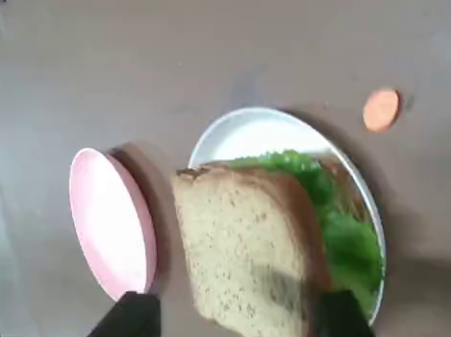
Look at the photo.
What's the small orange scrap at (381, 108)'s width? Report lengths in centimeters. approx. 2.1 centimetres
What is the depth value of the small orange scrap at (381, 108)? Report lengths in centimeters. approx. 20.6 centimetres
